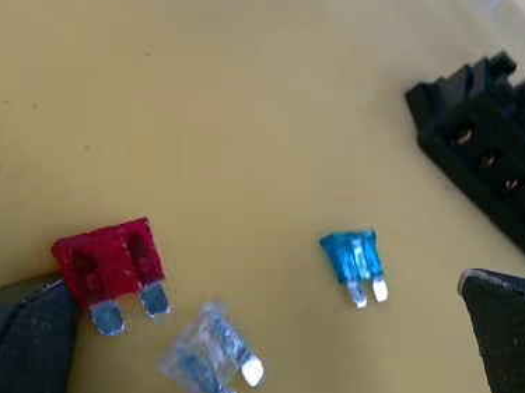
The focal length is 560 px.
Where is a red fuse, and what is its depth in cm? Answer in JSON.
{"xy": [107, 263], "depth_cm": 9.9}
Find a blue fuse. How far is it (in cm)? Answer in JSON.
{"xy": [353, 253], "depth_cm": 14.2}
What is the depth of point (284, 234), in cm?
13.7
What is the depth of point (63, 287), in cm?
9.3
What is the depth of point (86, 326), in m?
0.096
